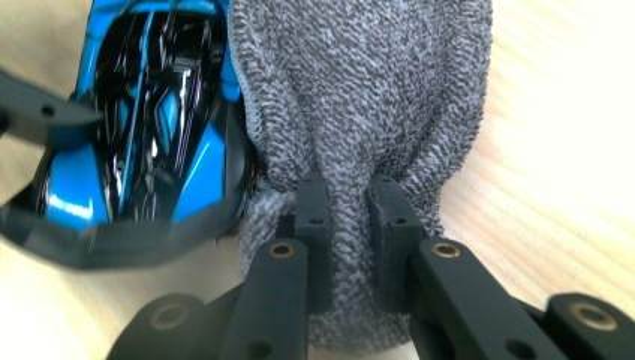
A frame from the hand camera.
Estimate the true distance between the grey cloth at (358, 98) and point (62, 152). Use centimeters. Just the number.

9.1

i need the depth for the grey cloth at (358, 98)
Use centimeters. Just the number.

8.6

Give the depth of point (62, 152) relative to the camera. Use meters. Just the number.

0.099

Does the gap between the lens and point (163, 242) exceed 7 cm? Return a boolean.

True

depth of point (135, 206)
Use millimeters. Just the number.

94

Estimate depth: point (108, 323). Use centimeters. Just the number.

10.8

